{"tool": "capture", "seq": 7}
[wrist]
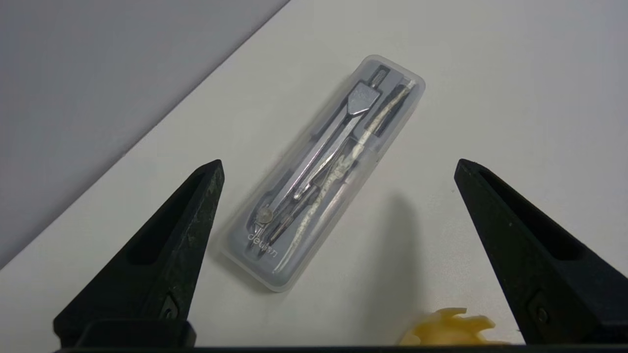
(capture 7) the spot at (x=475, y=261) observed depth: 5.9 in
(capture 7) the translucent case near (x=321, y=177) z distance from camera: 6.3 in
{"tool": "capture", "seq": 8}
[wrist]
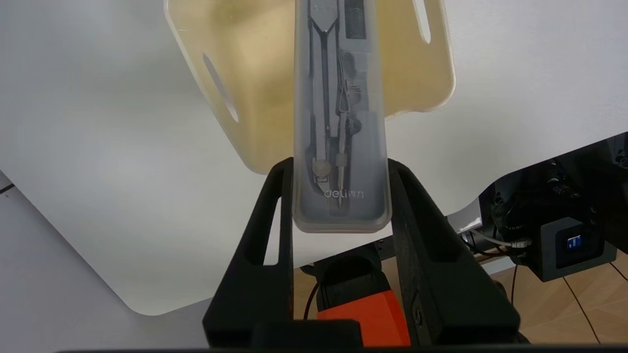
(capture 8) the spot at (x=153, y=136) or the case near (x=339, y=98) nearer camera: The case near (x=339, y=98)
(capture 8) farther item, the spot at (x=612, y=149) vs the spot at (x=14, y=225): The spot at (x=612, y=149)
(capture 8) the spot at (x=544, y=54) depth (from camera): 11.0 in
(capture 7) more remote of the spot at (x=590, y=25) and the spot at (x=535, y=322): The spot at (x=590, y=25)
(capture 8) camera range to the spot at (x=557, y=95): 11.6 in
